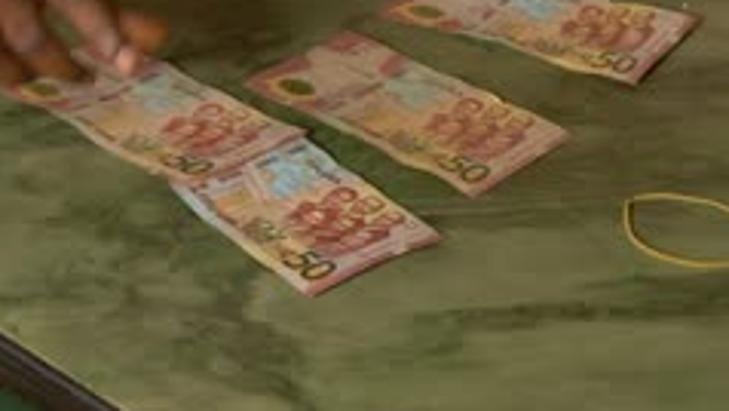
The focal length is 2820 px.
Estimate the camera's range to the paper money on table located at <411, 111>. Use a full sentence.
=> The distance between the lens and the paper money on table located at <411, 111> is 1.37 m.
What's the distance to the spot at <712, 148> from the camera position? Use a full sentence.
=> The camera's distance to the spot at <712, 148> comes out to 1.34 m.
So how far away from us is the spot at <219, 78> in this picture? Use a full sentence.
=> Along the camera's viewing axis, the spot at <219, 78> is 1.41 m out.
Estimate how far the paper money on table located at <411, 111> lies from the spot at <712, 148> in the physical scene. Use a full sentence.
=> In the real scene, the spot at <712, 148> and the paper money on table located at <411, 111> are separated by 0.15 m, point to point.
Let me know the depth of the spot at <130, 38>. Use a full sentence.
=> Along the camera's viewing axis, the spot at <130, 38> is 1.37 m out.
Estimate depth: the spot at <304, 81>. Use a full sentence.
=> Relative to the camera, the spot at <304, 81> sits at a depth of 1.40 m.
